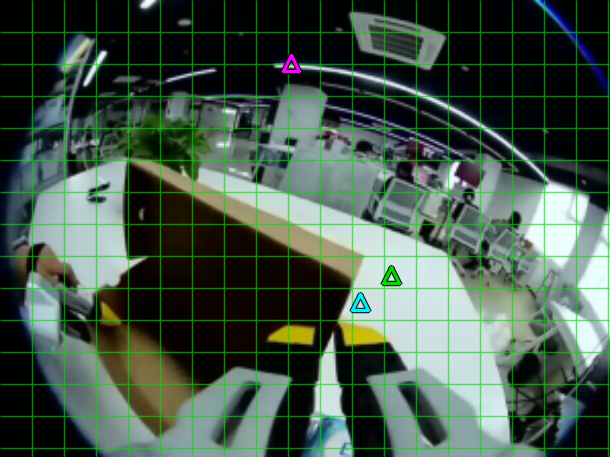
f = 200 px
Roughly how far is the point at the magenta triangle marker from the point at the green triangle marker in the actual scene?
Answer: 421.2 centimeters
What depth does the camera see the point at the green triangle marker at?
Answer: 55.9 centimeters
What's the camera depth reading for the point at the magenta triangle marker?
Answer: 286.6 centimeters
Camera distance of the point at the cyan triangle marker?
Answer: 43.2 centimeters
